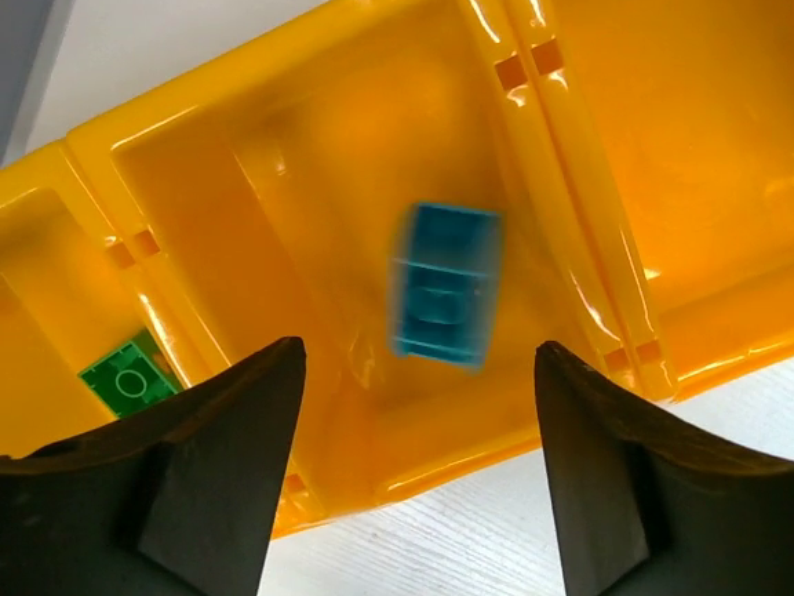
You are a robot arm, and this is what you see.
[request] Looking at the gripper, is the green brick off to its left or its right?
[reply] Left
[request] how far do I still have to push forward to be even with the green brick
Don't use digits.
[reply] Four centimetres
